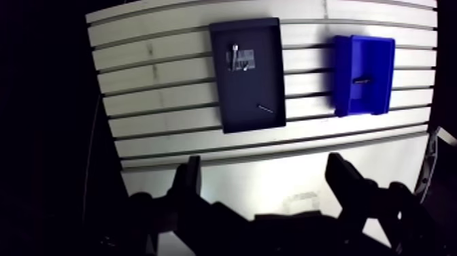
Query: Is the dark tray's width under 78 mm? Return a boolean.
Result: False
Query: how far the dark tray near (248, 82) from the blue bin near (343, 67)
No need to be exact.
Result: Roughly 187 mm.
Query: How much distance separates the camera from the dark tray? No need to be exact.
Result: Roughly 491 mm.
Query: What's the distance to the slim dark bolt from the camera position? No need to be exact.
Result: Roughly 509 mm.
